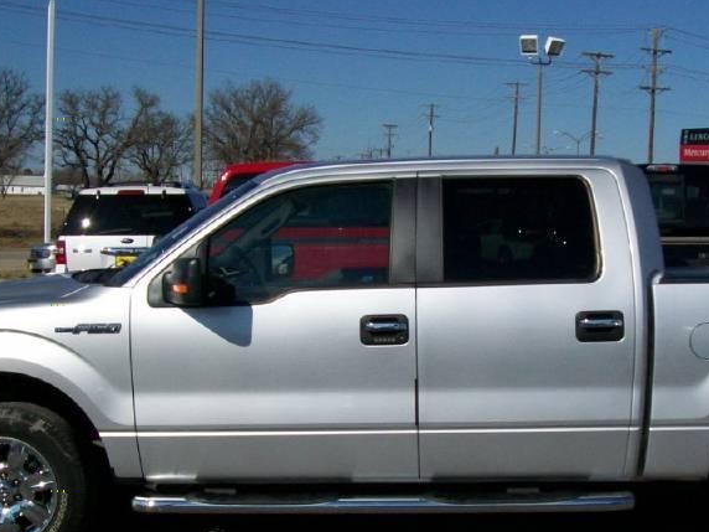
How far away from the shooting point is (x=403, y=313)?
18.8ft

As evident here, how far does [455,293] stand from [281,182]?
1.04 metres

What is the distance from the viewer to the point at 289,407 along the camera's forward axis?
19.0ft

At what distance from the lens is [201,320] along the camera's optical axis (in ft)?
19.2

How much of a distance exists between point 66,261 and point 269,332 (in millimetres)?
9306

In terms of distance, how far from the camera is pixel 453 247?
5890mm

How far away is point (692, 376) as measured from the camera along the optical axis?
5693 millimetres

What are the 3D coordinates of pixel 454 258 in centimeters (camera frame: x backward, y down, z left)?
(-587, -4, -48)

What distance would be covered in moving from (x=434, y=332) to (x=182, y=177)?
5978 cm

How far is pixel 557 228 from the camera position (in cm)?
589

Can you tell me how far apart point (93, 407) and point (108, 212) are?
9.25 m

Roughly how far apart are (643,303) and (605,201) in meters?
0.55

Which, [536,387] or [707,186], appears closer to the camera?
[536,387]

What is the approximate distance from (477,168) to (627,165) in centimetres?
76

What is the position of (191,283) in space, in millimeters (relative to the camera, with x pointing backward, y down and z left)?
(-5724, 83, 757)

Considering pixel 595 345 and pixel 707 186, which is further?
pixel 707 186

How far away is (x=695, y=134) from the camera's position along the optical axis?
37.9 meters

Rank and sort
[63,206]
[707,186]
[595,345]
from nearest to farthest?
[595,345] < [707,186] < [63,206]

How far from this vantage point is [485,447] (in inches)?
227

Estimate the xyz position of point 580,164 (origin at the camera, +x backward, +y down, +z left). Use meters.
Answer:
(-6.01, -0.51, -1.13)

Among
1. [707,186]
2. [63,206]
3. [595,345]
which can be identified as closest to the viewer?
[595,345]

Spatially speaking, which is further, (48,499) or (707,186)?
(707,186)

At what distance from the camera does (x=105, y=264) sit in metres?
14.5
